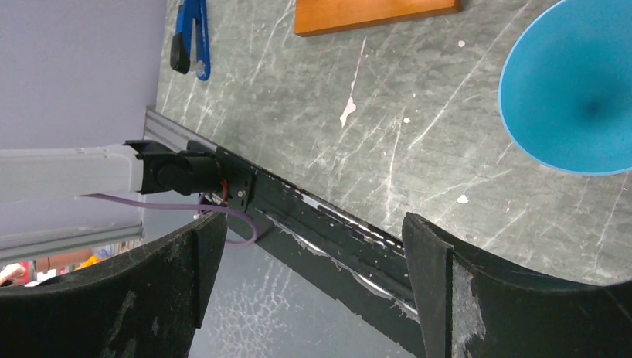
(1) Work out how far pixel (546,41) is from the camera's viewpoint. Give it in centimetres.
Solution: 17.1cm
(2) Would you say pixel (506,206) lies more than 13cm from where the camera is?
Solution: yes
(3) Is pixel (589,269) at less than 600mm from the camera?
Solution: yes
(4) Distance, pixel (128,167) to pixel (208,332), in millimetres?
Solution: 383mm
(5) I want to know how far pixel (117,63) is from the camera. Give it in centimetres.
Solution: 68.3cm
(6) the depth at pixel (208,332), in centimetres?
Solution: 66.6cm
